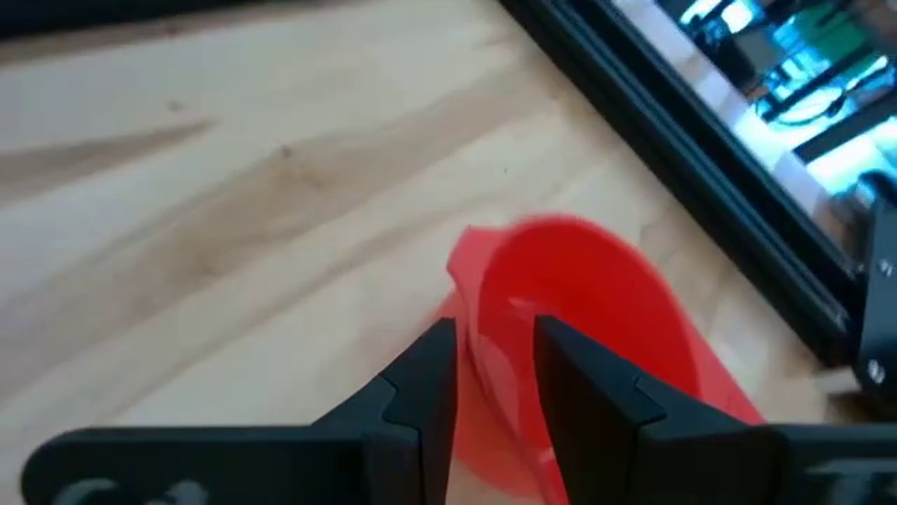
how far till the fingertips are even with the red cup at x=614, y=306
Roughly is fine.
4 cm along the approach axis.
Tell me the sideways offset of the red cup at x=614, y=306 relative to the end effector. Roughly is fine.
From here, 4 cm right.
